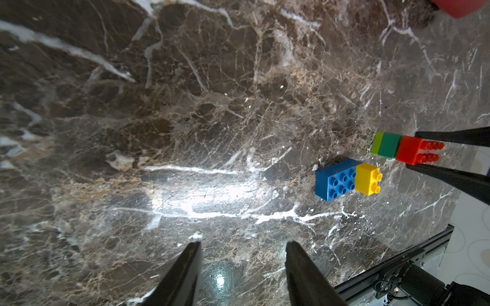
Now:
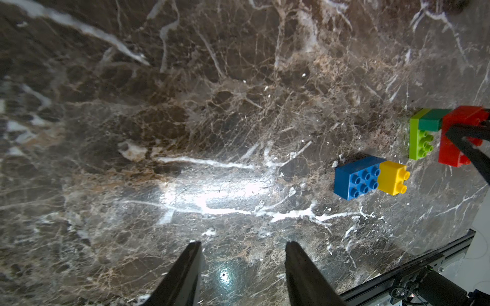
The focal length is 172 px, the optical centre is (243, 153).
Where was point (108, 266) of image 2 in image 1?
[97, 271]
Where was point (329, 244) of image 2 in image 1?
[313, 243]
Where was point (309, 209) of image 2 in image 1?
[292, 211]
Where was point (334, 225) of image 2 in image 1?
[318, 224]
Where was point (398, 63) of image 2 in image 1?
[370, 73]
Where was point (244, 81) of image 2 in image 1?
[225, 94]
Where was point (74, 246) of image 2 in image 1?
[64, 253]
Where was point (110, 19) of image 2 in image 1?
[97, 41]
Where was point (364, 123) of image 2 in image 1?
[341, 129]
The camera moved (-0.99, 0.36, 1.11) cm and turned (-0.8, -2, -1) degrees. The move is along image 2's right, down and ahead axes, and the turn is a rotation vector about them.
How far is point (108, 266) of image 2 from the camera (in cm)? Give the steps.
In image 1: (97, 271)
Lens distortion: small, but non-square pixels can throw off triangulation
Depth ~ 13.2 cm
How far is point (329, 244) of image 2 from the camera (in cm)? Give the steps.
In image 1: (313, 243)
Lens distortion: small, but non-square pixels can throw off triangulation
Depth ~ 23.8 cm
